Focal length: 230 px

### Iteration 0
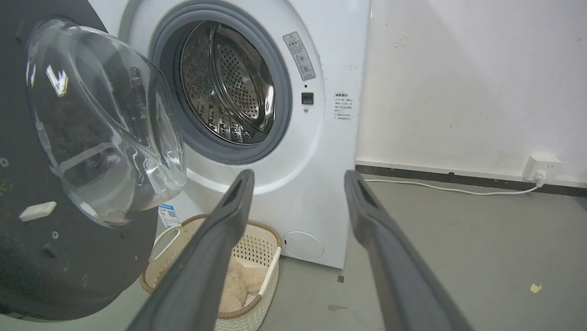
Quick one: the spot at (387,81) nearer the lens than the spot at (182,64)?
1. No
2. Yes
1.

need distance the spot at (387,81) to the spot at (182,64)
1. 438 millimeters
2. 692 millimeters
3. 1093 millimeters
2.

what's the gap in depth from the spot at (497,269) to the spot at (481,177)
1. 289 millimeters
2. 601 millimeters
1.

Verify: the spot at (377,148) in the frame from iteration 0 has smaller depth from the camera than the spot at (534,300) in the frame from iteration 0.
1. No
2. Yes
1.

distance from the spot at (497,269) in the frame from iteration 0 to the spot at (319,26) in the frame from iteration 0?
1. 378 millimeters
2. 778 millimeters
2.


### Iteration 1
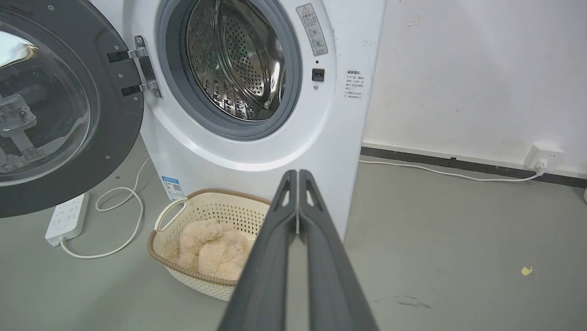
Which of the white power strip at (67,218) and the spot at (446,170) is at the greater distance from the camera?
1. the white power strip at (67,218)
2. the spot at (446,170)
2.

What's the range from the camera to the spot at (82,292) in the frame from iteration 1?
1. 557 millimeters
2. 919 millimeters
1.

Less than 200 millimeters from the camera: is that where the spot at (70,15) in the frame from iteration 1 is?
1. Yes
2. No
2.

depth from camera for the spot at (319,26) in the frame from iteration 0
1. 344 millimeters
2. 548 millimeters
1.

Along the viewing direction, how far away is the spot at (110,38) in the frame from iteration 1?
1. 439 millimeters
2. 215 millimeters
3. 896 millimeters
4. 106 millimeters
1.

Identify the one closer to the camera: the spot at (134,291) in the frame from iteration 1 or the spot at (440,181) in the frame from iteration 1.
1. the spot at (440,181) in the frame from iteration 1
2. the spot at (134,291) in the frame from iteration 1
2.

